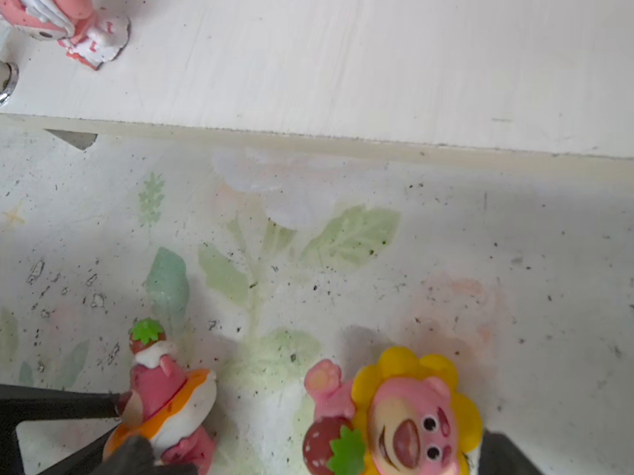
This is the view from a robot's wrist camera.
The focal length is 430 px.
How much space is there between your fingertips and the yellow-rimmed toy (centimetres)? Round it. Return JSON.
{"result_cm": 7}
